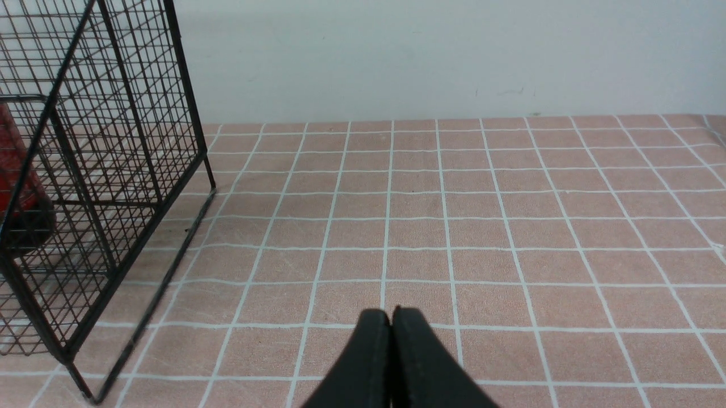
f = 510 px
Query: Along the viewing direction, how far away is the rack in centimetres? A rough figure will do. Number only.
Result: 47
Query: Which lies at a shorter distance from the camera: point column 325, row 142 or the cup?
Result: not in the image
